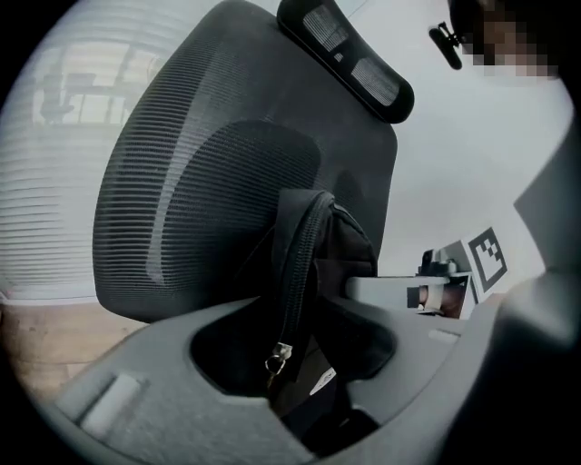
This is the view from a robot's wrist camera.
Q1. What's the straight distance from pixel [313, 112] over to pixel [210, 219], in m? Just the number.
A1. 0.194

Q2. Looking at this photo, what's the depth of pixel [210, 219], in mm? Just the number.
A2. 113

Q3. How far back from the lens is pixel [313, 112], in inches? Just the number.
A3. 6.2

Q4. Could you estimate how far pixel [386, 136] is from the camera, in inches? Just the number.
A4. 11.1

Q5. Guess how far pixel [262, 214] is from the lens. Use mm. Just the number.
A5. 142

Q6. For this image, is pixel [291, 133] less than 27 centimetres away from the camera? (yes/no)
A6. yes

